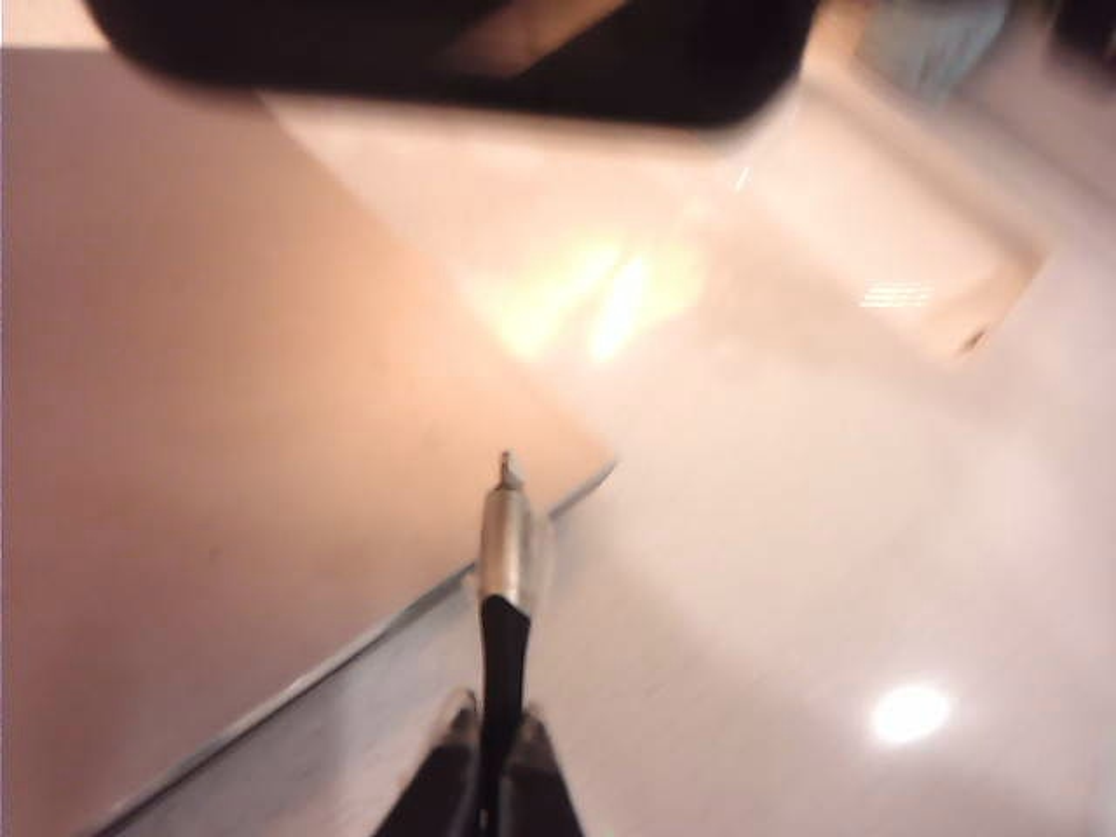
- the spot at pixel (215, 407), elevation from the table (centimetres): 2.3
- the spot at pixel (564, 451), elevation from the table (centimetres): 2.4
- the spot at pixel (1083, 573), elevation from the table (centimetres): 0.0
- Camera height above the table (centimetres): 18.4
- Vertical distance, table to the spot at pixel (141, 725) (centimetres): 2.2
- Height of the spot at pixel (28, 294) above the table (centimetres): 2.3
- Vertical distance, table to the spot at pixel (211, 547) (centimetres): 2.3
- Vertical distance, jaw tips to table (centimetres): 9.6
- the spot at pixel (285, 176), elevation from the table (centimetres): 2.3
